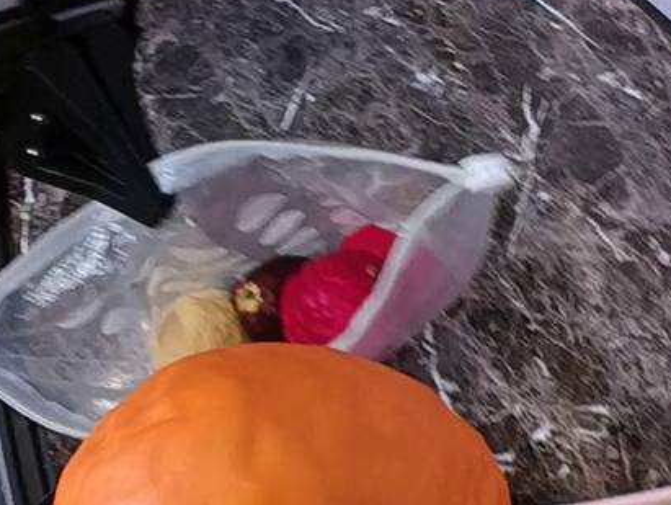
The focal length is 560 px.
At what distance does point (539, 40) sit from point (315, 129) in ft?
0.768

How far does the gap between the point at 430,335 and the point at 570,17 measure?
34.7 centimetres

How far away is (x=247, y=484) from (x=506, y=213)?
15.66 inches

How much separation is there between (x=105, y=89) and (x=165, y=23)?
508 millimetres

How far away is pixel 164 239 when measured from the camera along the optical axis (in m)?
0.239

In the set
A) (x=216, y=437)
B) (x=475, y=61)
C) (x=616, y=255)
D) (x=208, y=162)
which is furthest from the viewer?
(x=475, y=61)

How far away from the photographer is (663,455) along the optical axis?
12.86 inches

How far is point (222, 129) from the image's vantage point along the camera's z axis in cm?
53.3

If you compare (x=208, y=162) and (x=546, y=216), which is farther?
(x=546, y=216)

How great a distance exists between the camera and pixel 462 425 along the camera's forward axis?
8.5cm

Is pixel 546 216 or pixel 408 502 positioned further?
pixel 546 216

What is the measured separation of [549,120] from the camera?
451 mm

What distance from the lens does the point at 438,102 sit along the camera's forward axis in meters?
0.486

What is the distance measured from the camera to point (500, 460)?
356 millimetres

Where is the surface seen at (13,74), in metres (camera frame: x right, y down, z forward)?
(-0.118, -0.066, 0.176)

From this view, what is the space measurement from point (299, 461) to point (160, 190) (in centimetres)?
15.6

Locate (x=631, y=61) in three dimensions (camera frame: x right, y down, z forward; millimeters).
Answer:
(279, -175, 455)

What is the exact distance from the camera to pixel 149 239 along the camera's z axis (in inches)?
9.37

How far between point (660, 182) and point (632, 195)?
0.097ft

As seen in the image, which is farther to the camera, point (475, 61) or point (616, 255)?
point (475, 61)

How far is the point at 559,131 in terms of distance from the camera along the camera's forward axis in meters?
0.445

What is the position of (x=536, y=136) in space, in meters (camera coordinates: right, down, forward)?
(0.171, -0.097, 0.449)

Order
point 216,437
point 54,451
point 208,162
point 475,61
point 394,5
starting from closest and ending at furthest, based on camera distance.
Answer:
1. point 216,437
2. point 208,162
3. point 54,451
4. point 475,61
5. point 394,5
